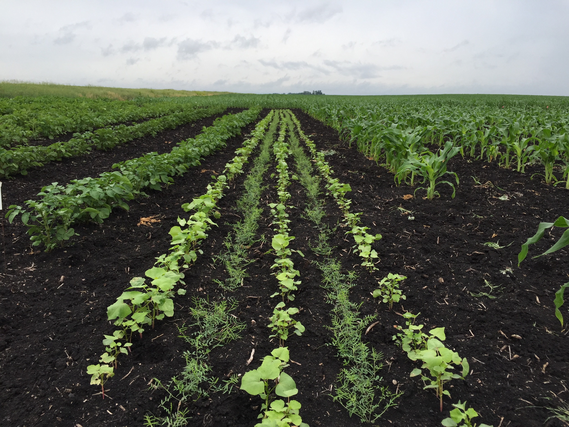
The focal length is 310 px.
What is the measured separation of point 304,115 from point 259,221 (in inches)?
740

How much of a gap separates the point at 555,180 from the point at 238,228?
5.89m

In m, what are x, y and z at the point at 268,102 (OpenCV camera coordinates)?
(-1.61, -11.51, 32.38)

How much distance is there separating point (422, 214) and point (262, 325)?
3259 millimetres

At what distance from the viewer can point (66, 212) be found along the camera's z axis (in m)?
3.69

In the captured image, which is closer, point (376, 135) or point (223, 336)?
point (223, 336)

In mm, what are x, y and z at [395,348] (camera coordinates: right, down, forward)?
(916, 1115, 2586)

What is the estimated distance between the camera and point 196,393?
2213 mm

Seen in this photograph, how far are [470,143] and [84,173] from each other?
8.86 metres

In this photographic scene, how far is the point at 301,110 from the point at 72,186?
25024mm

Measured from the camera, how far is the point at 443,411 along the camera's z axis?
206 cm

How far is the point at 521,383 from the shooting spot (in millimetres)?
2184

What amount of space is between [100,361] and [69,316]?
90cm

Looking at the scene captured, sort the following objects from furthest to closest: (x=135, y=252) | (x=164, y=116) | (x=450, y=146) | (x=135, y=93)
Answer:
(x=135, y=93), (x=164, y=116), (x=450, y=146), (x=135, y=252)

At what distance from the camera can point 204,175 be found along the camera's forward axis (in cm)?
741

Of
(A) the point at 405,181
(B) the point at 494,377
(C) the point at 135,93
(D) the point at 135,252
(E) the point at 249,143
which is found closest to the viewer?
(B) the point at 494,377

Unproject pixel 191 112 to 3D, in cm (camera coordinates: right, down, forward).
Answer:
(-529, -572, 1770)

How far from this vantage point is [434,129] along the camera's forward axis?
8547 millimetres

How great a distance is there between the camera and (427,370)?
2.36 metres

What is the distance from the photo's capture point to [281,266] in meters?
3.67

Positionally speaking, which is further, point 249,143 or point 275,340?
point 249,143

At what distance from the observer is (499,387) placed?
2.18 metres

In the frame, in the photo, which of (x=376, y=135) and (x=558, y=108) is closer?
(x=376, y=135)
